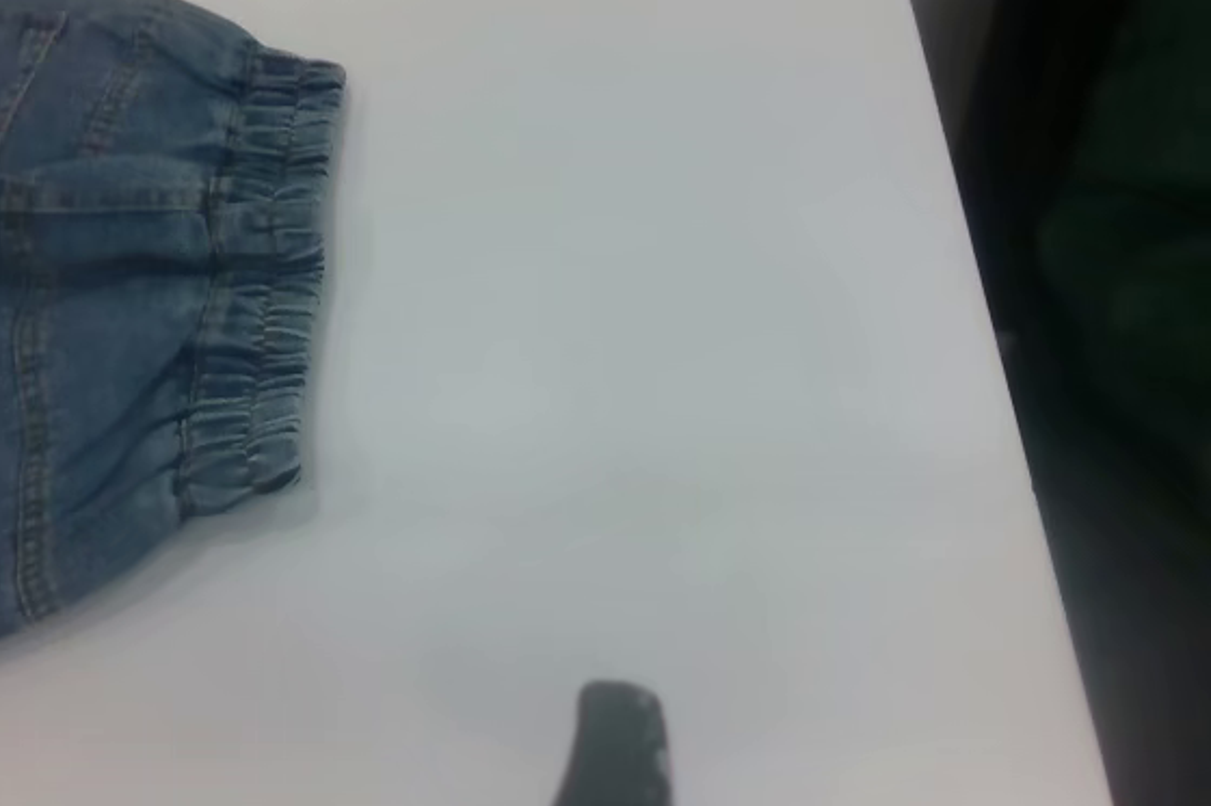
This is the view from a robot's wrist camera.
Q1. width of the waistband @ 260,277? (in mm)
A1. The real width of the waistband @ 260,277 is roughly 41 mm.

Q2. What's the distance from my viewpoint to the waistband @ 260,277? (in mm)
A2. Judging by eye, the waistband @ 260,277 is 521 mm from the camera.

